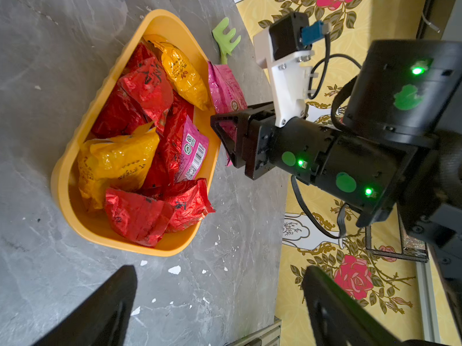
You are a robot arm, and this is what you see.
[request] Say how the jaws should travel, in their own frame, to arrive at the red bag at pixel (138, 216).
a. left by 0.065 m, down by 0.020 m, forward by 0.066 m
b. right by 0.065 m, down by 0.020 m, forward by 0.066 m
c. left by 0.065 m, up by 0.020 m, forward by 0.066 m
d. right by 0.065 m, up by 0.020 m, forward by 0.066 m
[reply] a. left by 0.065 m, down by 0.020 m, forward by 0.066 m
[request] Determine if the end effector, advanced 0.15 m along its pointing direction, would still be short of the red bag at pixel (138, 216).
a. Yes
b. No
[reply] b. No
